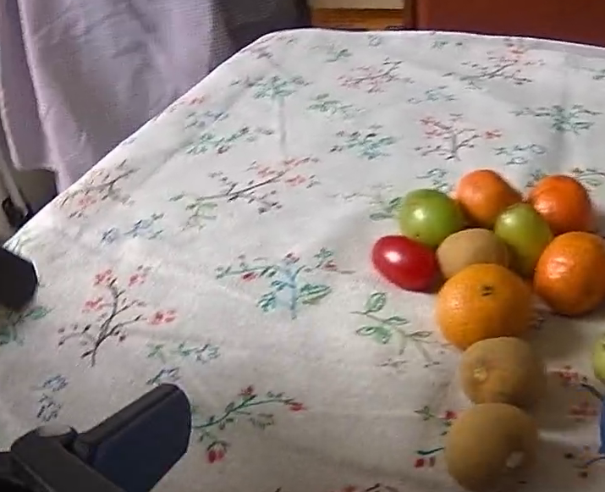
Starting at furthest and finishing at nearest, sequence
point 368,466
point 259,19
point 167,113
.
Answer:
point 259,19 > point 167,113 > point 368,466

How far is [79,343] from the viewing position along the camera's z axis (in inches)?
9.75

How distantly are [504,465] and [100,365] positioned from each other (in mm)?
155

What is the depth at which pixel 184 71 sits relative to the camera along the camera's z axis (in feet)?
2.116

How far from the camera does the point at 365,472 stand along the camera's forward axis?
18.6cm

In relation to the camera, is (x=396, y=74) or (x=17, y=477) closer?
(x=17, y=477)

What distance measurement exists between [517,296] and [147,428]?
14.7 cm

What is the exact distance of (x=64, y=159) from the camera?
0.683m

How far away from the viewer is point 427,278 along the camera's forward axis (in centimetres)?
24.9

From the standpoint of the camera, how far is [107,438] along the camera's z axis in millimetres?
101

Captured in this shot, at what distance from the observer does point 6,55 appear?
67.3 cm

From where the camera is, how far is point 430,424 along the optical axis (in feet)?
0.655

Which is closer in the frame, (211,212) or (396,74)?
(211,212)

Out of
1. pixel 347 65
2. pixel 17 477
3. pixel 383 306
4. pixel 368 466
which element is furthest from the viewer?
pixel 347 65

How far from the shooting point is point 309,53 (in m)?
0.485

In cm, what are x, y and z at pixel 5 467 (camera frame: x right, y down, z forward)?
(-4.7, 3.4, 8.6)

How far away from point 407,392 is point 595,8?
1.163 feet

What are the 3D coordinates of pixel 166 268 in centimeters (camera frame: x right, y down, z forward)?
(-6.2, 1.0, 28.4)

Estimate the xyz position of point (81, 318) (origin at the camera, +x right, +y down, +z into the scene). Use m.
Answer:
(-0.096, 0.031, 0.260)

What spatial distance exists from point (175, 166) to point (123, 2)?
0.348 meters

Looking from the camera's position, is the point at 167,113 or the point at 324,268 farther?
the point at 167,113

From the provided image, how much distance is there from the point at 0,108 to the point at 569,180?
702mm
